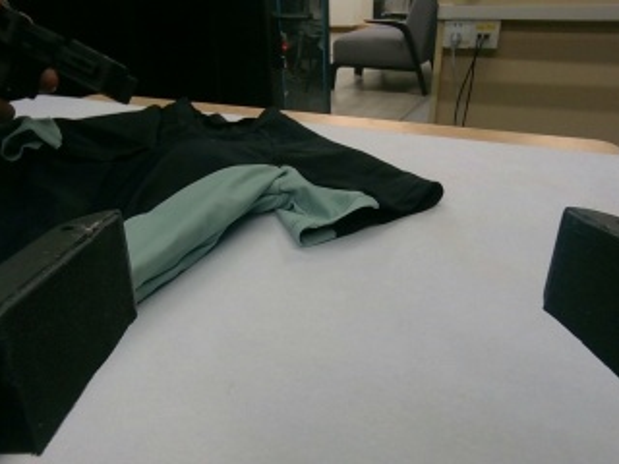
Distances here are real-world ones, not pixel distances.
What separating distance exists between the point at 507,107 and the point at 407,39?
201.0 cm

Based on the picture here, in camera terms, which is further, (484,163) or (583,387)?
(484,163)

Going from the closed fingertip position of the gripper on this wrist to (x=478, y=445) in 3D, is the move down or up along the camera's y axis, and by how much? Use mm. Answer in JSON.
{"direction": "down", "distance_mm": 69}

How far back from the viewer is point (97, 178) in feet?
1.037

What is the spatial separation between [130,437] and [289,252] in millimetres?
134

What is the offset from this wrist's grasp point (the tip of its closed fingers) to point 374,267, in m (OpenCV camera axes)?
(0.029, 0.014, 0.130)

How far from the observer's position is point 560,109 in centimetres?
136.9

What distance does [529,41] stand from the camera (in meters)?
1.324

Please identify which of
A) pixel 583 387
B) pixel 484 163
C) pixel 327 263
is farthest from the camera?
pixel 484 163

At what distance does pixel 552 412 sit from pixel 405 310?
2.94 inches

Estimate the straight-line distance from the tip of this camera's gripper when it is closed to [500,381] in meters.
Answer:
0.105

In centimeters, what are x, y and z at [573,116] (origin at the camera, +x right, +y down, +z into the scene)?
(86.0, -37.5, 136.1)

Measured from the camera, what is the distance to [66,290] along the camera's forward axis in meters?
0.064

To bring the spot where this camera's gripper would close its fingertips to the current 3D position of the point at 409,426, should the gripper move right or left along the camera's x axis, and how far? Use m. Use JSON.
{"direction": "right", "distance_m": 0.028}

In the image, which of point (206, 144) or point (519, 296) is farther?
point (206, 144)

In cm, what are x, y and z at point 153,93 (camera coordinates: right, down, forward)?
(-54.2, -48.2, 145.9)

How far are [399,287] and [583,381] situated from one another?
0.090 meters

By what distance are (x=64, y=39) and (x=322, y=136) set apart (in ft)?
0.735

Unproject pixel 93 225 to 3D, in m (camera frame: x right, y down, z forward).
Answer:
(-0.038, -0.001, 0.074)

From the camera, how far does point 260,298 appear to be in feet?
0.737

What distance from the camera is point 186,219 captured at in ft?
0.799

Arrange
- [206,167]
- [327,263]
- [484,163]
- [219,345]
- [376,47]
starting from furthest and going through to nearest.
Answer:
[376,47] → [484,163] → [206,167] → [327,263] → [219,345]

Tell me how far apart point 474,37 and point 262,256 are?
1419mm

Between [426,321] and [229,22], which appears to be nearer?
[426,321]

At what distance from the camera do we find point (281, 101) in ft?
5.714

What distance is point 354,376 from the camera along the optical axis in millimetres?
177

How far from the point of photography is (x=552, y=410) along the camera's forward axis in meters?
0.158
